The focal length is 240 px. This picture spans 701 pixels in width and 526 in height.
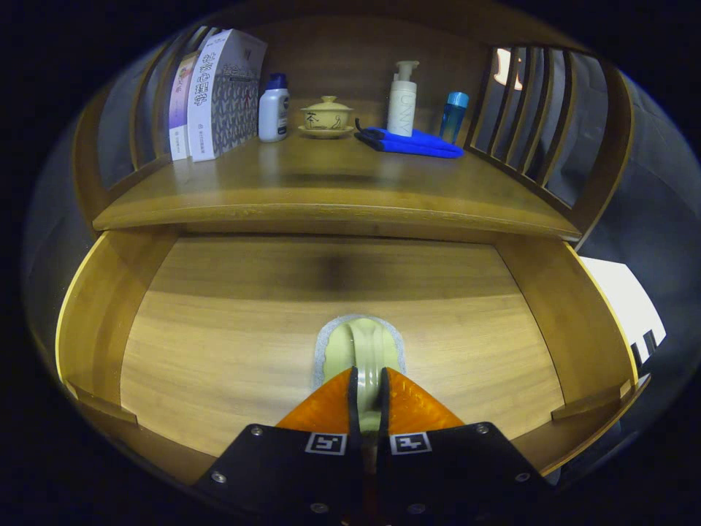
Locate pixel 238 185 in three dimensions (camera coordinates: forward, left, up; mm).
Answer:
(178, 96, 76)

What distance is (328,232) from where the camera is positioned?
0.32 m

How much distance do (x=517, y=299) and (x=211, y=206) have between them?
0.35 metres

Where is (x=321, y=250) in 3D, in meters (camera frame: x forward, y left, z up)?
(0.294, 0.036, 0.018)

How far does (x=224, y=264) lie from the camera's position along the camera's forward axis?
0.869ft

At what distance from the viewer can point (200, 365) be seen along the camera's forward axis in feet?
0.56

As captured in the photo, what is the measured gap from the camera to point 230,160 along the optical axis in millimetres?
235

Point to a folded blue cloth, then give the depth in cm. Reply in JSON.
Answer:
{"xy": [411, 143], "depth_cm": 28.1}

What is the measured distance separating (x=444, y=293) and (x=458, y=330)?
5.6 cm

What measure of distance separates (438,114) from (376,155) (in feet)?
0.88

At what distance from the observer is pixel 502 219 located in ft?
0.55

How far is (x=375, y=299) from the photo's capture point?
0.25 meters

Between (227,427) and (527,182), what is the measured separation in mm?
486

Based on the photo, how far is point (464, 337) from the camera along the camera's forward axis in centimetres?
21.5

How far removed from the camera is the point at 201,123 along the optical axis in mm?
193

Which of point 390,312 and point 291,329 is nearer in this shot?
point 291,329

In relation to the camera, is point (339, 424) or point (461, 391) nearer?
point (339, 424)

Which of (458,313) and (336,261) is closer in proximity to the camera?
(458,313)
